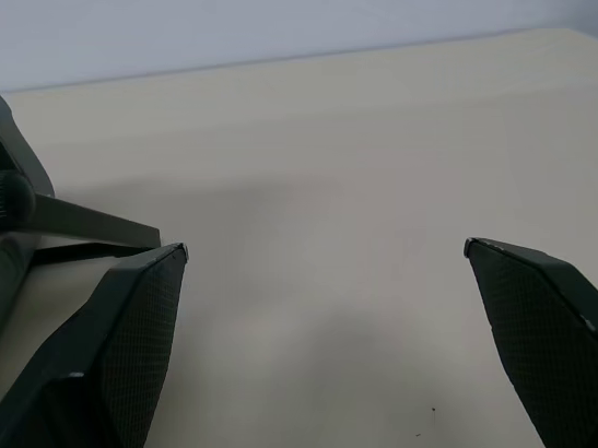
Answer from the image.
depth of the spot at pixel column 346, row 373:
14 cm
depth of the spot at pixel column 22, row 224:
10 cm
depth of the spot at pixel column 316, row 21:
44 cm
depth of the spot at pixel column 491, row 320:
10 cm
depth of the spot at pixel column 391, row 0:
44 cm
